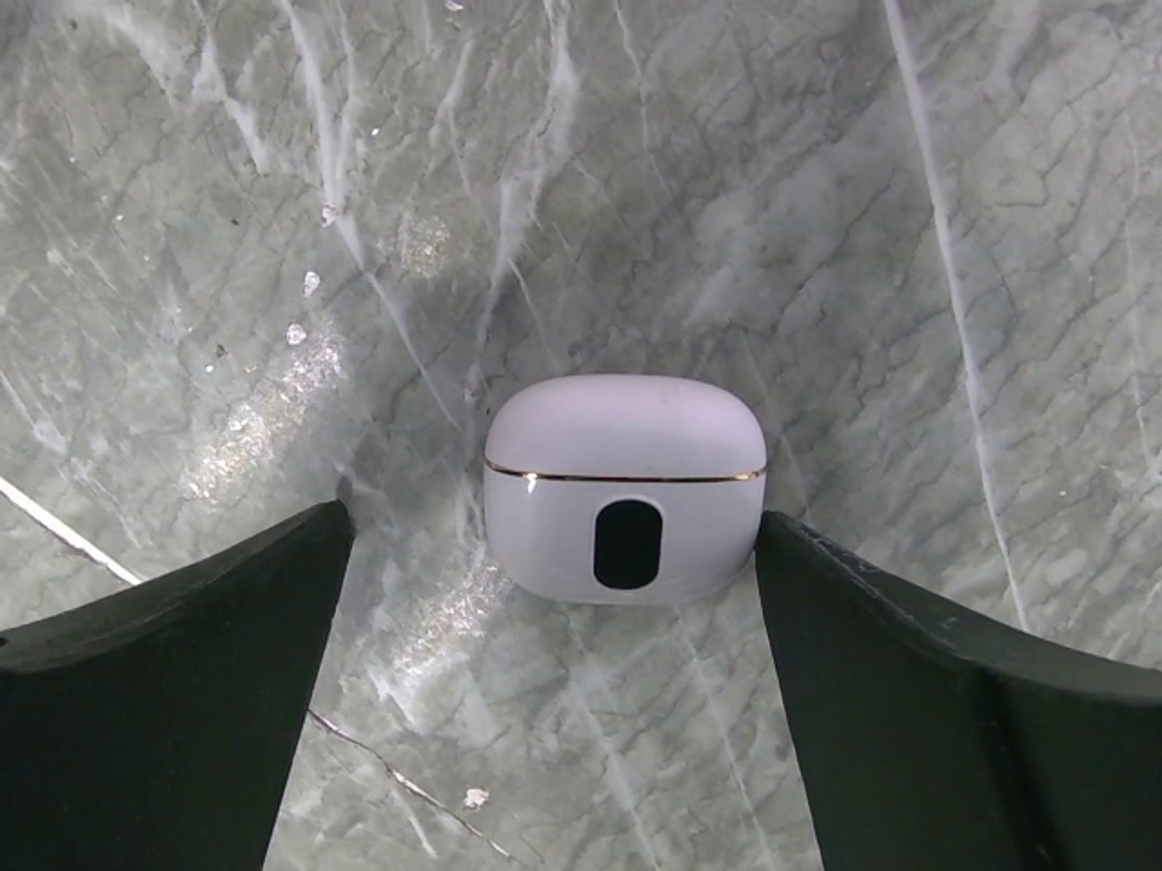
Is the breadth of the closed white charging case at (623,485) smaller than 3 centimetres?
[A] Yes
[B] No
[B] No
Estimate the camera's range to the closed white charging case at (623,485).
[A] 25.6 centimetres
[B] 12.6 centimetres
[B] 12.6 centimetres
